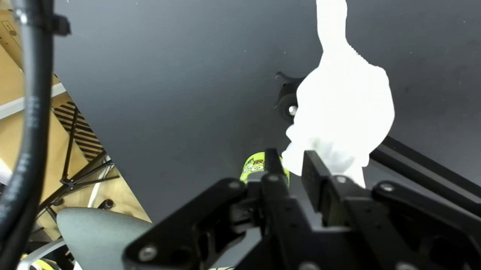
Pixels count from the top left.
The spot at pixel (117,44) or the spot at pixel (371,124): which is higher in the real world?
the spot at pixel (371,124)
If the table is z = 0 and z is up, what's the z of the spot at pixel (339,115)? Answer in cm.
25.7 cm
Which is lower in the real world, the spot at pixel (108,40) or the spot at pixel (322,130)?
the spot at pixel (108,40)
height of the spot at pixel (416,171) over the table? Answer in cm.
23.6 cm
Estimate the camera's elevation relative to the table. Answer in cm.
42.3 cm
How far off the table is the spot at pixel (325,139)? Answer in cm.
26.1 cm
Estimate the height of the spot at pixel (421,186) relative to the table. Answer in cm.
23.6 cm
